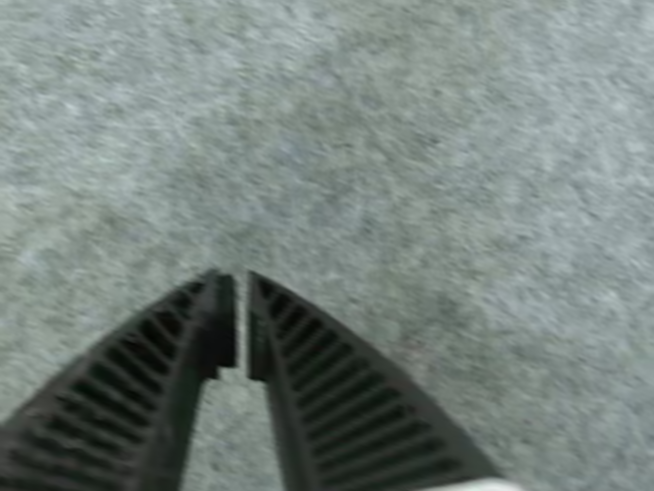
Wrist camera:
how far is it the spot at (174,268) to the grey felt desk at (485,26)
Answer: 0.117 metres.
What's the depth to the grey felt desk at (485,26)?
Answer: 0.208 metres.
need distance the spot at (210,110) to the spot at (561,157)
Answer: 0.103 metres.
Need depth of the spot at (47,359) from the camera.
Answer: 0.171 metres.
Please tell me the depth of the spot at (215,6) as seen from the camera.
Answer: 0.195 metres.
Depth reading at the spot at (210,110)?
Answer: 0.190 metres.
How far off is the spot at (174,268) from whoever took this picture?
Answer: 0.181 metres.
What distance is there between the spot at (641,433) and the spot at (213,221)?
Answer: 0.128 metres.
